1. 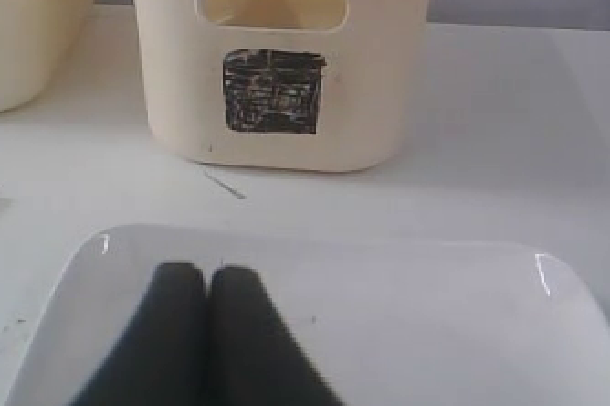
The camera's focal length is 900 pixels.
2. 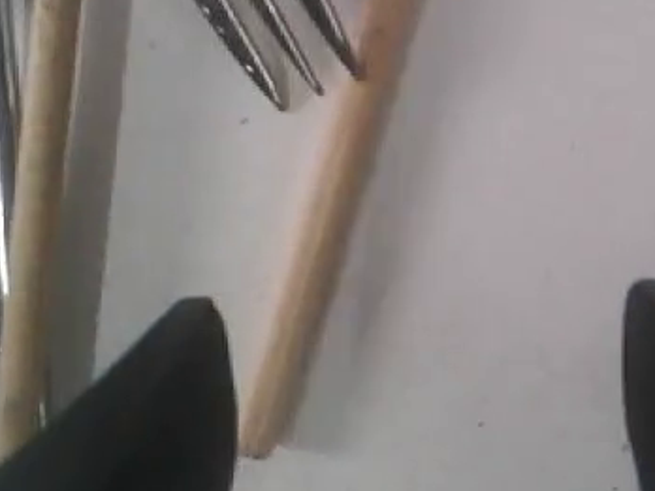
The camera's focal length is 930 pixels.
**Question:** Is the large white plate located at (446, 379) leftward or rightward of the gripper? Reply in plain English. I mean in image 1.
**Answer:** Right, no doubt.

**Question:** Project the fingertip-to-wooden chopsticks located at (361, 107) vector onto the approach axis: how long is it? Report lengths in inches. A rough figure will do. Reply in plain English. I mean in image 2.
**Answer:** It's 2 inches.

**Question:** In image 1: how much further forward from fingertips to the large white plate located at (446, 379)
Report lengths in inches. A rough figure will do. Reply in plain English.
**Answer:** Roughly 8 inches ahead of the tips.

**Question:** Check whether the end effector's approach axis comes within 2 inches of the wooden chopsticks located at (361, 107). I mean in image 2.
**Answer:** yep

